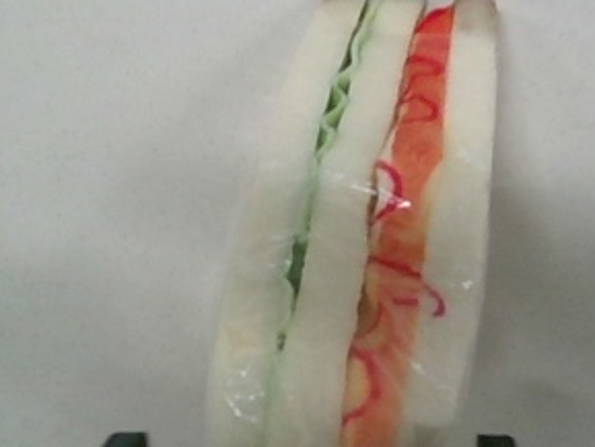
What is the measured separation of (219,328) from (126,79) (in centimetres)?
9.4

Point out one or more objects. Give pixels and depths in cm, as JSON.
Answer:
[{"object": "sandwich", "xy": [361, 303], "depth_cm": 15.8}]

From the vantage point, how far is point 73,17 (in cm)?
22.5

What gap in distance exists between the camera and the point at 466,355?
158 mm

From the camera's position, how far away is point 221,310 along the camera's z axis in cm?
16.5

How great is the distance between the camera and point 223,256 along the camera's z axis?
0.234 m

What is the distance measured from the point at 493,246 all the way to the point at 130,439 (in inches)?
4.52

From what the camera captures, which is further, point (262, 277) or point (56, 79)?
point (56, 79)

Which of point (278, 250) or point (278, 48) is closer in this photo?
point (278, 250)

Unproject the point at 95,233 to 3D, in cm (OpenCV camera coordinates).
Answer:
(-5.8, 0.3, 23.9)

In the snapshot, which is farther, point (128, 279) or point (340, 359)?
point (128, 279)

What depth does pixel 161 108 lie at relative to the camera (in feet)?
0.744

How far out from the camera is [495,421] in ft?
0.763

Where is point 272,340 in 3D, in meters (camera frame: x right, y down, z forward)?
(-0.004, 0.023, 0.156)

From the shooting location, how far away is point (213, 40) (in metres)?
0.220

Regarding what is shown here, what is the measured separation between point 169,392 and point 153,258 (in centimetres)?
4.2

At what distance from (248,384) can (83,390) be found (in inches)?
4.53

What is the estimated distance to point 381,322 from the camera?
15.6 centimetres
